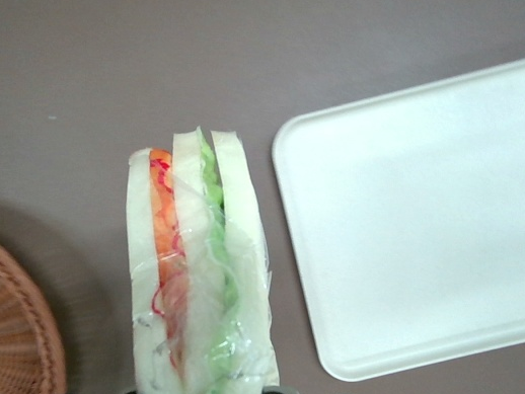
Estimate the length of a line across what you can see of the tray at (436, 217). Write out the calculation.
Actual size ≈ 27.1 cm
Edges: (415, 87), (477, 352)
Size in pixels = sqrt((477 - 415)^2 + (352 - 87)^2) = 272 px
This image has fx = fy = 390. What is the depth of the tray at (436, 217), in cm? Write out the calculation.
Depth = focal length * actual size / size in pixels = 390 * 27.1 / 272 = 38.9 cm
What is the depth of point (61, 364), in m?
0.342
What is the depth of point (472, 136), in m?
0.368
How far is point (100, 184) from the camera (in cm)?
37.5
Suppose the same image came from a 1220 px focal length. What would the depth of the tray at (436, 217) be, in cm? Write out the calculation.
Depth = focal length * actual size / size in pixels = 1220 * 27.1 / 272 = 121.6 cm
